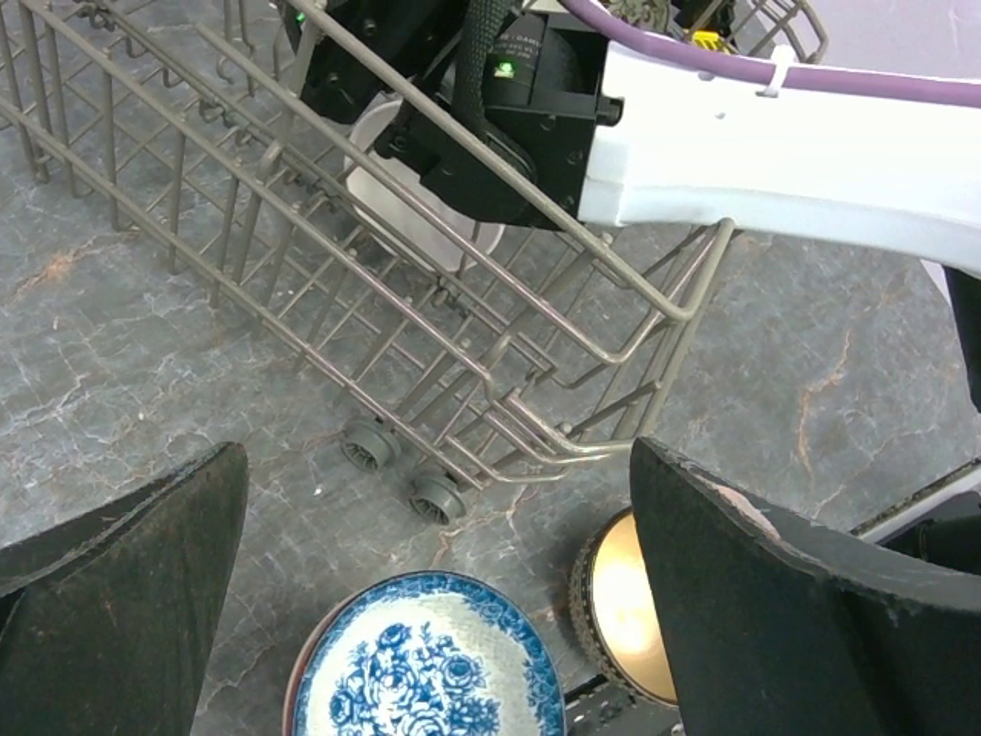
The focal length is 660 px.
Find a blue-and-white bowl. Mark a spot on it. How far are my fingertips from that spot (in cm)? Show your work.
Where the fingertips would meet: at (435, 453), depth ≈ 14.9 cm
Blue-and-white bowl: at (431, 666), depth ≈ 31.7 cm
Forward = object depth - fingertip depth = 31.7 - 14.9 = 16.8 cm
Right of the fingertips ≈ -0.4 cm
Down from the fingertips ≈ 12.4 cm
Straight-line distance = √(forward² + right² + down²) = √(16.8² + (-0.4)² + 12.4²) = 20.9 cm
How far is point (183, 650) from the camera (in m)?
0.112
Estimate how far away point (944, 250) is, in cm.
24.6
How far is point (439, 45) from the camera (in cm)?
23.5
